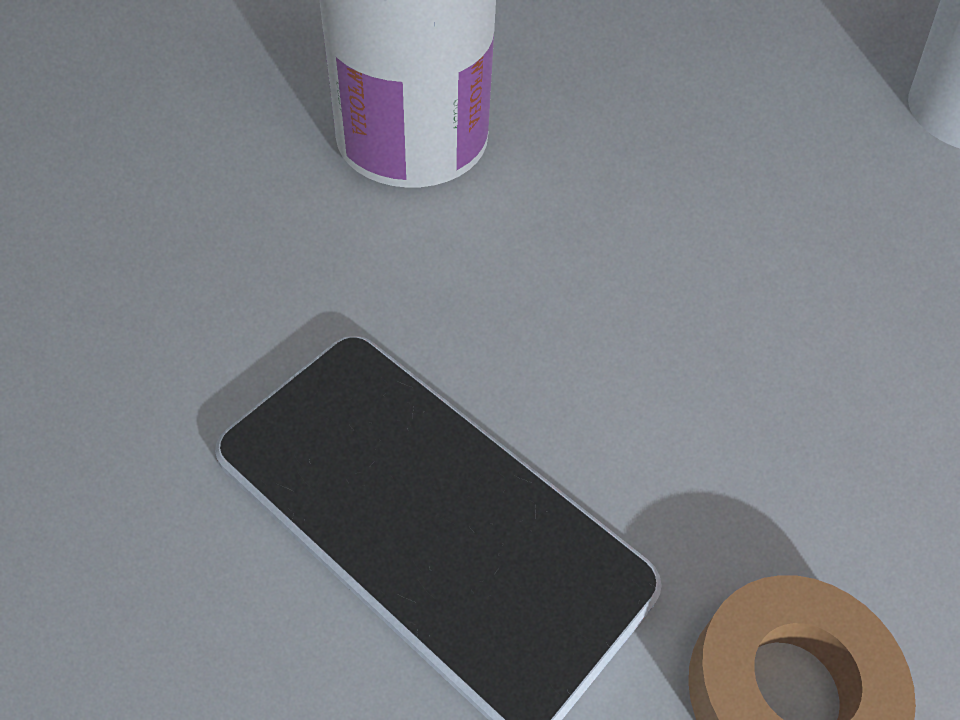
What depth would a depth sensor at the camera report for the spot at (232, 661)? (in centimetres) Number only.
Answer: 29.0
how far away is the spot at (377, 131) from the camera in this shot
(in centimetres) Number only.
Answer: 37.9
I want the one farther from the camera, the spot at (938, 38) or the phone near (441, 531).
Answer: spot at (938, 38)
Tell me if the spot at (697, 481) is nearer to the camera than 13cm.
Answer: No.
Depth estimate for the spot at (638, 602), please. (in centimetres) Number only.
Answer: 29.8
